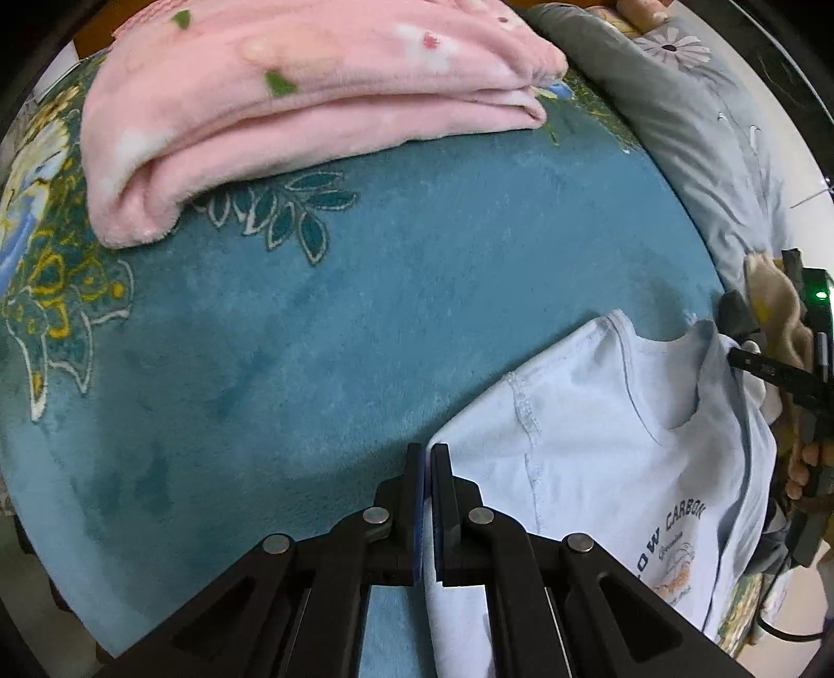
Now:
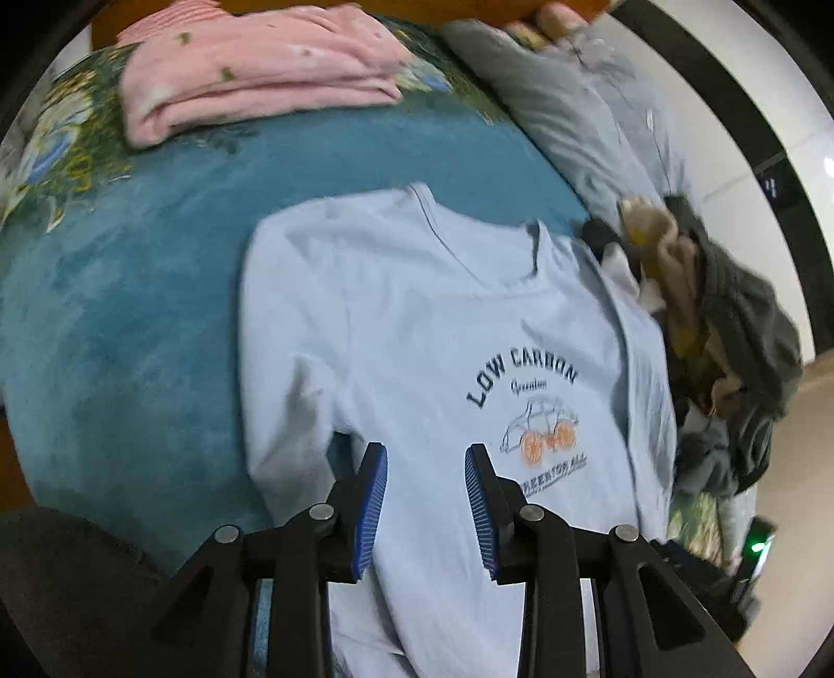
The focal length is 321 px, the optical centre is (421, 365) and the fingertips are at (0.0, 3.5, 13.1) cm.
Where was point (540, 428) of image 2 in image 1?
[668, 580]
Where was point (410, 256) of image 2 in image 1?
[606, 444]
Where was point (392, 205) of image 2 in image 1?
[592, 357]
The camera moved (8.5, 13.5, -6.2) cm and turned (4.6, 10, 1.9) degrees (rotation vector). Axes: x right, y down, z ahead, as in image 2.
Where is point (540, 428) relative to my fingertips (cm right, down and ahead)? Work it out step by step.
Same point in image 1: (668, 580)
Lens distortion: too large to triangulate
Depth by eye ≈ 23.8 cm
Right of the camera ≈ 9.4 cm
Down from the camera ≈ 4.9 cm
Offset = (right, down, depth) − fingertips = (9.4, 4.9, 23.8) − (0.0, 3.5, 13.1) = (9.4, 1.4, 10.7) cm
Between the fingers? no
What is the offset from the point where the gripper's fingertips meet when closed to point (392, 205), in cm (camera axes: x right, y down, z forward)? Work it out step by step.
Same point in image 1: (592, 357)
Lens distortion: too large to triangulate
Depth by eye ≈ 23.1 cm
Right of the camera ≈ -2.3 cm
Down from the camera ≈ -12.8 cm
Offset = (right, down, depth) − fingertips = (-2.3, -12.8, 23.1) − (0.0, 3.5, 13.1) = (-2.3, -16.3, 10.0) cm
Between the fingers? no
